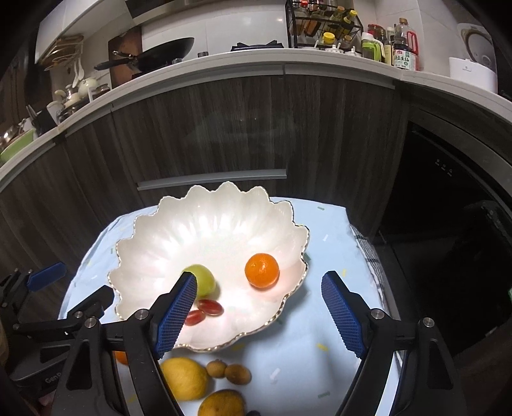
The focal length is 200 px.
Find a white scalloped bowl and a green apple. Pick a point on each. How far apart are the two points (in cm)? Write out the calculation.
White scalloped bowl: at (217, 228), depth ≈ 34.7 cm
Green apple: at (205, 279), depth ≈ 23.5 cm
Offset in the image plane ≈ 6.0 cm
Depth offset = 34.7 − 23.5 = 11.2 cm
Straight-line distance = √(offset in the image plane² + depth offset²) = √(6.0² + 11.2²) = 12.7 cm
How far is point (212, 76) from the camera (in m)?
0.426
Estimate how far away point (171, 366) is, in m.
0.143
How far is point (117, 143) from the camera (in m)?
0.544
